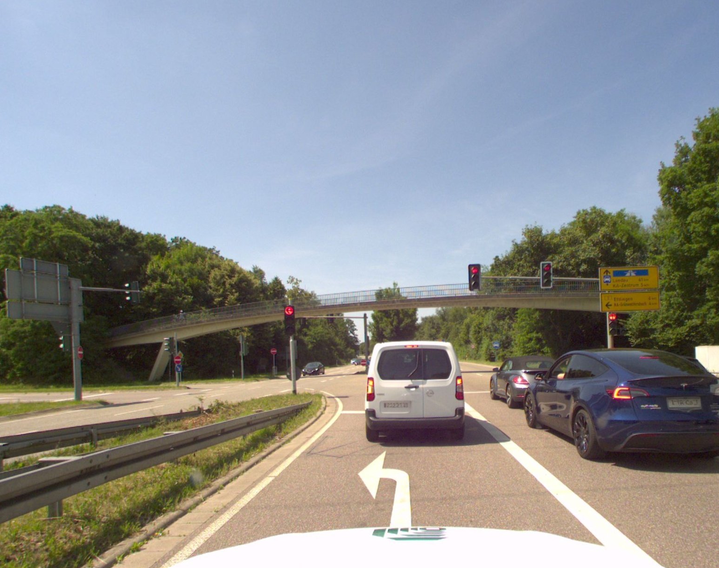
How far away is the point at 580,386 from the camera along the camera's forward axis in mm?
6354

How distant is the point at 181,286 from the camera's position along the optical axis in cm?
6036

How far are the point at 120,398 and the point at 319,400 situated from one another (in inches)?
636

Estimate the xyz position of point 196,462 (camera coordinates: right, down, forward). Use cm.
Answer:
(-214, 235, 595)

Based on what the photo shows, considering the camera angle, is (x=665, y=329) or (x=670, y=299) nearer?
(x=670, y=299)

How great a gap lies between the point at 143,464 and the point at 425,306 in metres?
34.8

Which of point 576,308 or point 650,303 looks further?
point 576,308

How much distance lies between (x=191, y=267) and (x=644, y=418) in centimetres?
6323

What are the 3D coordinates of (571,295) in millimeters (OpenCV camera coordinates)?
(16102, 805, 33057)

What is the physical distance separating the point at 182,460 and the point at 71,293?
64.1ft

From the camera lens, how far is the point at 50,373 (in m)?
48.4

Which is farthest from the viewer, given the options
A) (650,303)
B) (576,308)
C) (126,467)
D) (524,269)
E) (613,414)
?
(524,269)

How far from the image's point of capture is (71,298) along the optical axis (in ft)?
72.8

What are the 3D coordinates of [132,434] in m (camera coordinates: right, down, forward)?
(-4.57, 3.05, 9.33)

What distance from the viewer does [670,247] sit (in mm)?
23594

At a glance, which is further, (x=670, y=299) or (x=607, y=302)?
(x=670, y=299)

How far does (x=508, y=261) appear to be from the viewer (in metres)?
40.1

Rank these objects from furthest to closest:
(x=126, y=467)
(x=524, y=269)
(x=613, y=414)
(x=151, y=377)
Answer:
(x=151, y=377) → (x=524, y=269) → (x=613, y=414) → (x=126, y=467)

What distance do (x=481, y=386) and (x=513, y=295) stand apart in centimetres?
1583

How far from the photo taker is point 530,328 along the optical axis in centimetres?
4627

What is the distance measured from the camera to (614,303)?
22.4 m

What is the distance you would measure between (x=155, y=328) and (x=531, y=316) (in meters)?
39.9

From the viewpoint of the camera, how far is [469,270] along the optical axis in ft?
77.6
